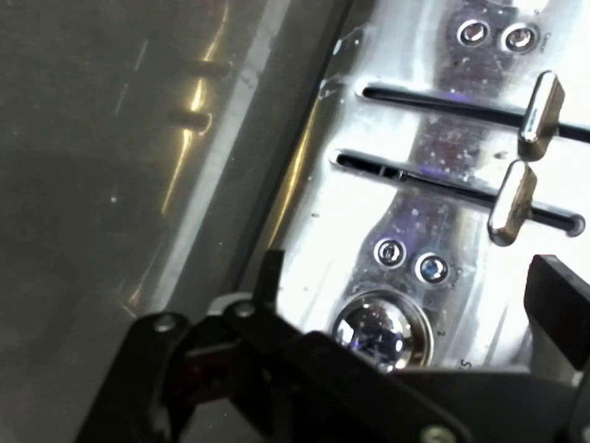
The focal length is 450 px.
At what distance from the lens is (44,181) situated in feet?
0.564

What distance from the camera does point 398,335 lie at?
171 millimetres

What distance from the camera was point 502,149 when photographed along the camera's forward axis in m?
0.177

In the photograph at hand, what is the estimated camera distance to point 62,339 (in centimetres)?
19.4

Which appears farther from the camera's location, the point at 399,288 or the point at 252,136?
the point at 252,136

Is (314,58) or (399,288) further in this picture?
(314,58)

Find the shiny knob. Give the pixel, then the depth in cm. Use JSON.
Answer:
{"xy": [374, 327], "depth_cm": 17.8}

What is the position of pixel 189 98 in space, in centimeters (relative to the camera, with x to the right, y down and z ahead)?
(-4.7, -5.5, 20.7)

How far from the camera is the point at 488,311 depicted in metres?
0.169

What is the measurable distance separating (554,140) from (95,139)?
17.8 centimetres

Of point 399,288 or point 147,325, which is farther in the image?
point 399,288

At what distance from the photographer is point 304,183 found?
0.734ft

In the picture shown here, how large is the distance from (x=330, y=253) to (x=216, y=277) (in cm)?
7.4

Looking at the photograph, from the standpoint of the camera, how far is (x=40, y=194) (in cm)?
17.2

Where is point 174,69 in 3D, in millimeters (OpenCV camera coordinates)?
(-51, -65, 198)

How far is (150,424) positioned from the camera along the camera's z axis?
0.081 meters

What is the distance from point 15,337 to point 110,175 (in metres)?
0.071

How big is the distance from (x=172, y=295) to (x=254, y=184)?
7.2 cm
